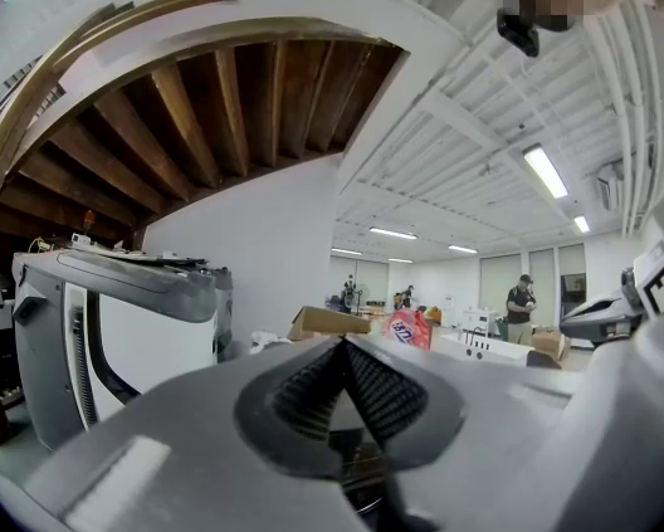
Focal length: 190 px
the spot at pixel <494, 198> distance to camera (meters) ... 2.26
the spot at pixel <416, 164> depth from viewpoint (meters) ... 1.96
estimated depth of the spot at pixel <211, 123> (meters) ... 0.82
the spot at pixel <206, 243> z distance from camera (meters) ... 1.44
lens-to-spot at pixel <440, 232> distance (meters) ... 4.09
